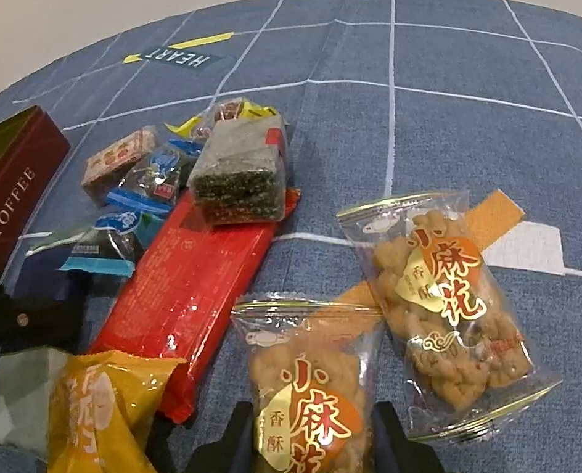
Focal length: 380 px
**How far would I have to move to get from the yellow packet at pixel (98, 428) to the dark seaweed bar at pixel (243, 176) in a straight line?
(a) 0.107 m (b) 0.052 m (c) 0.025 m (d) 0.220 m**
(a) 0.107 m

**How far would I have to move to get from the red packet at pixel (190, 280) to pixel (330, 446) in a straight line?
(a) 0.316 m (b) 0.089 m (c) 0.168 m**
(b) 0.089 m

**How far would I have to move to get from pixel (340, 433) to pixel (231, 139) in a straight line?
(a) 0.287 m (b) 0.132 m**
(b) 0.132 m

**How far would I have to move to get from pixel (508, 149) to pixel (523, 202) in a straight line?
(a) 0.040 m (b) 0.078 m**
(a) 0.040 m

